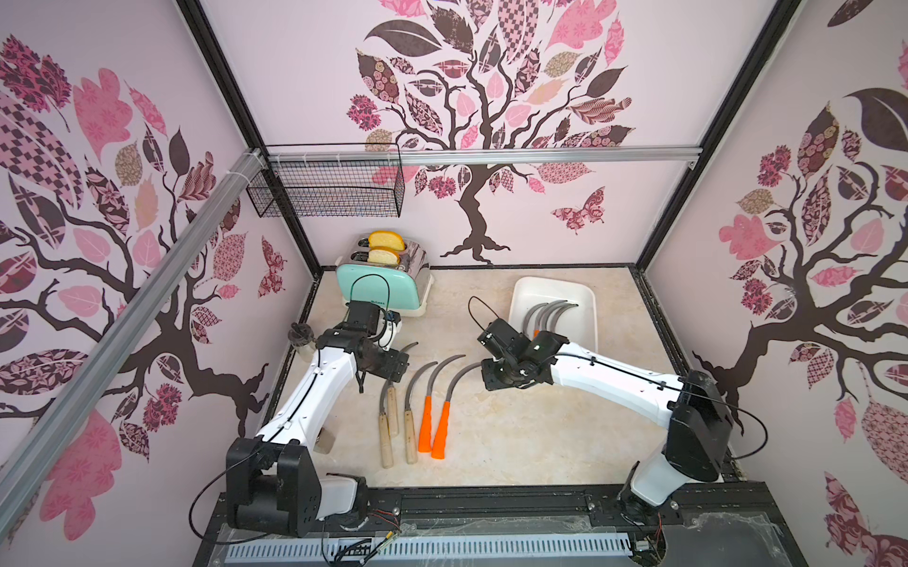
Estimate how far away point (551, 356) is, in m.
0.562
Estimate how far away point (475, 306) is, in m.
1.134
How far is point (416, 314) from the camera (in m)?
1.088
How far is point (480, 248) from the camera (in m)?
1.230
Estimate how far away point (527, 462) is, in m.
0.820
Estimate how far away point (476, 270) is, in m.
1.238
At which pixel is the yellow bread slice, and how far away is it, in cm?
(380, 237), 101.7 cm
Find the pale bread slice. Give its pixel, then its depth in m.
(382, 255), 0.998 m
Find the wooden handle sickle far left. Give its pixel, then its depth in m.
(387, 448), 0.836 m
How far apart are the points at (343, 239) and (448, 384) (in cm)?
61.5
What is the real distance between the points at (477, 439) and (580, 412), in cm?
28.2
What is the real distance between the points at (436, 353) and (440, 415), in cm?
19.0
